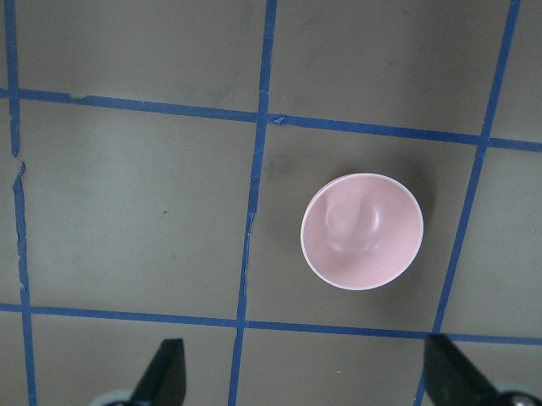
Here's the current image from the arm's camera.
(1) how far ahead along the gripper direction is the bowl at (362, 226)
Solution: 27.3 centimetres
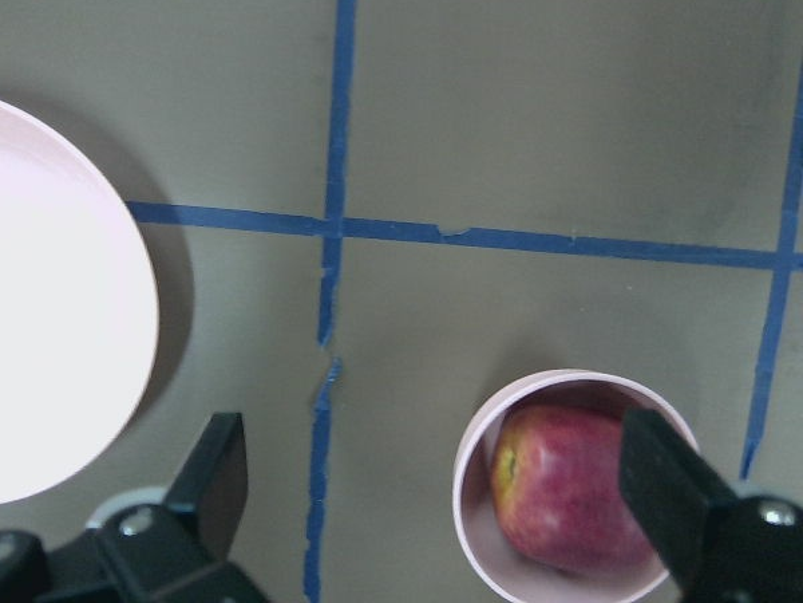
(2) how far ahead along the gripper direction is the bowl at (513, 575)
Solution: 11.9 centimetres
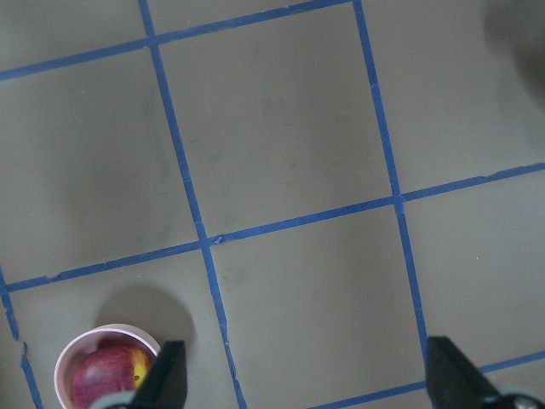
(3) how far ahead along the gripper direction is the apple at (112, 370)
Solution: 24.2 centimetres
